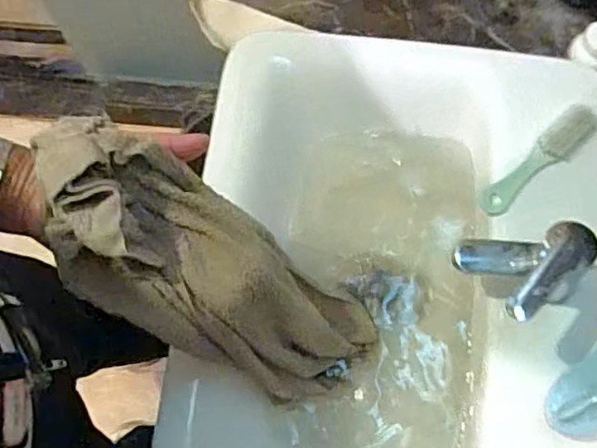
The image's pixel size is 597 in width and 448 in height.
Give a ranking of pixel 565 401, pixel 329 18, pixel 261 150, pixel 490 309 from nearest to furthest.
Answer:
pixel 565 401 → pixel 490 309 → pixel 261 150 → pixel 329 18

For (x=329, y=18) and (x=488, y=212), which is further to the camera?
(x=329, y=18)

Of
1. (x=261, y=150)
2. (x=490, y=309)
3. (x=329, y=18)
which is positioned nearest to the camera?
(x=490, y=309)

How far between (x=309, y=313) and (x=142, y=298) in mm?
165

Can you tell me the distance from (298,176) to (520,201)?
0.819ft

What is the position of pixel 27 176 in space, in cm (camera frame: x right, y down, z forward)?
(-19.2, -3.3, 45.7)

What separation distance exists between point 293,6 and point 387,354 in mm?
501

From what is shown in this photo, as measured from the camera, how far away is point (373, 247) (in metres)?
0.682

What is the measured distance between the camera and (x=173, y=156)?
1.581 ft

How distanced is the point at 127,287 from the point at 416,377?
32.0cm

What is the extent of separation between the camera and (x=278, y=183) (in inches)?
27.87

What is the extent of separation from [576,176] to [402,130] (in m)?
0.199

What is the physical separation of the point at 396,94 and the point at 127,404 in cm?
94.2

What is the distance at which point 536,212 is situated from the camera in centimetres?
63.1

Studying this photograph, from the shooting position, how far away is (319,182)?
2.335 ft

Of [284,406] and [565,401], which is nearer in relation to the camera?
[565,401]

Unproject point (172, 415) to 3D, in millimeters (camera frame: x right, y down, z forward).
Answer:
(-114, 174, 560)

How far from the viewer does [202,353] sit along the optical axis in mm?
500

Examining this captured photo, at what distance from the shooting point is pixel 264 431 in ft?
1.936

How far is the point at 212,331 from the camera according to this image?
0.486 metres

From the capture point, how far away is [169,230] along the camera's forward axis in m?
0.477

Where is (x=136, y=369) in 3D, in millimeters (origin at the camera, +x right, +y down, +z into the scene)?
(-346, 313, 1336)
